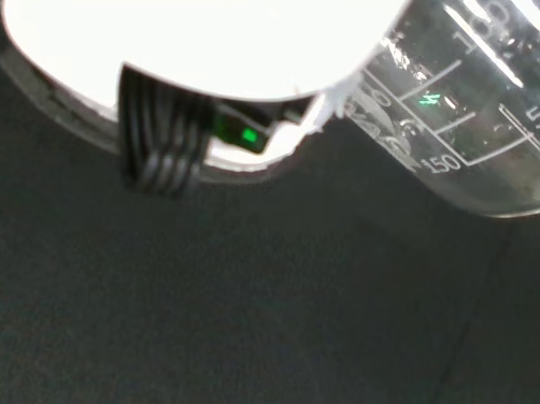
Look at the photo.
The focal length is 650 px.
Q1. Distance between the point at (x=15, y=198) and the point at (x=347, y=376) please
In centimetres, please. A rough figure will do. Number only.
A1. 17

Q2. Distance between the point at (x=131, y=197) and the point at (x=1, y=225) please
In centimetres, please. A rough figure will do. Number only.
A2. 5

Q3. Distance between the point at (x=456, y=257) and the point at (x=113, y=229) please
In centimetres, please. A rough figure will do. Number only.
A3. 18

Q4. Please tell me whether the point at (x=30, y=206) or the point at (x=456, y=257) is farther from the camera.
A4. point at (x=456, y=257)

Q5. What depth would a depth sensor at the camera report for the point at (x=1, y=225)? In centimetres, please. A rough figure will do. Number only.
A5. 24

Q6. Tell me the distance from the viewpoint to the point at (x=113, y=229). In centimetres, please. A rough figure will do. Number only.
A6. 26

